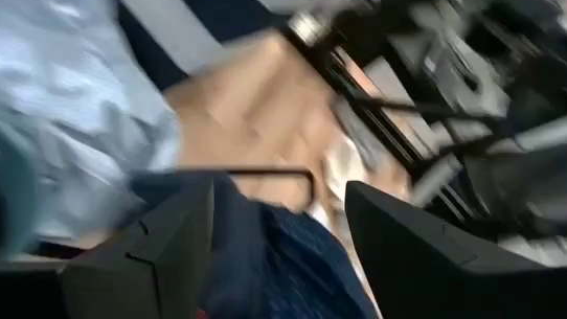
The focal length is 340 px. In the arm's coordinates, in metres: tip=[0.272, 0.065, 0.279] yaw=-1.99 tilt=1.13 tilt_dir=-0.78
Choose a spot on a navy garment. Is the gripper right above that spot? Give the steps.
Navy garment: at (280, 276)
Spot straight below the gripper: (66, 318)
Offset right in the picture ≈ 0.197 m
Offset up in the picture ≈ 0.054 m
Picture right, in the arm's axes = (cos(yaw), sin(yaw)) = (cos(-1.99), sin(-1.99)) = (-0.407, -0.913)
Picture up, in the arm's axes = (-sin(yaw), cos(yaw)) = (0.913, -0.407)
Move = offset right × picture right + offset up × picture up = 0.197 × (-0.407, -0.913) + 0.054 × (0.913, -0.407) = (-0.031, -0.202) m
New position = tip + move = (0.272, 0.065) + (-0.031, -0.202) = (0.241, -0.137) m
Distance to move = √((-0.031)² + (-0.202)²) = 0.204 m
Lined up (within 0.02 m)? 0.204 ≥ 0.02, so no
